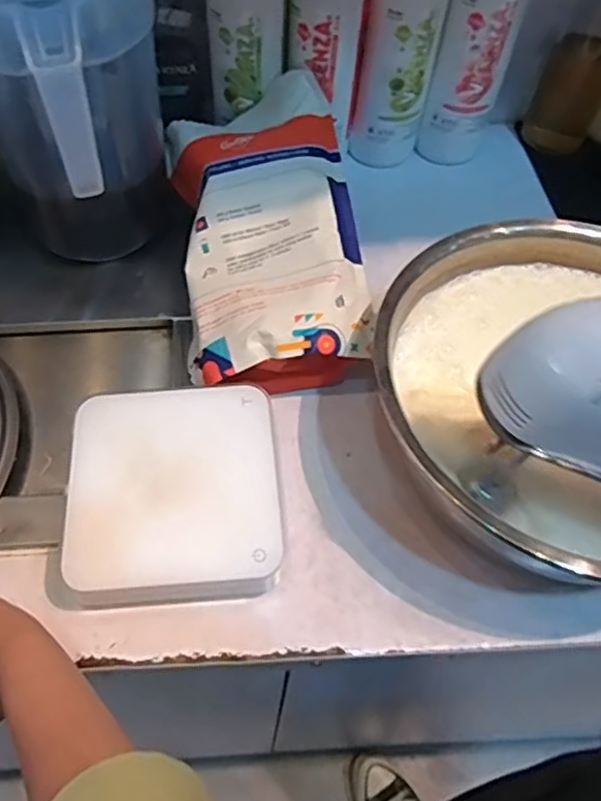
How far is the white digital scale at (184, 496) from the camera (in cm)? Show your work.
Edges: (66, 496), (280, 498)
Actual size ≈ 16.4 cm
Apparent size = √((280 - 66)² + (498 - 496)²) = 214 px
Focal length ≈ 670 px
Distance from the camera = focal length · actual size / apparent size = 670 · 16.4 / 214 = 51.3 cm
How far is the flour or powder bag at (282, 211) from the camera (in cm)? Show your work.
Edges: (284, 73), (317, 388)
Actual size ≈ 29.8 cm
Apparent size = √((317 - 284)² + (388 - 73)²) = 317 px
Distance from the camera = focal length · actual size / apparent size = 670 · 29.8 / 317 = 63.0 cm
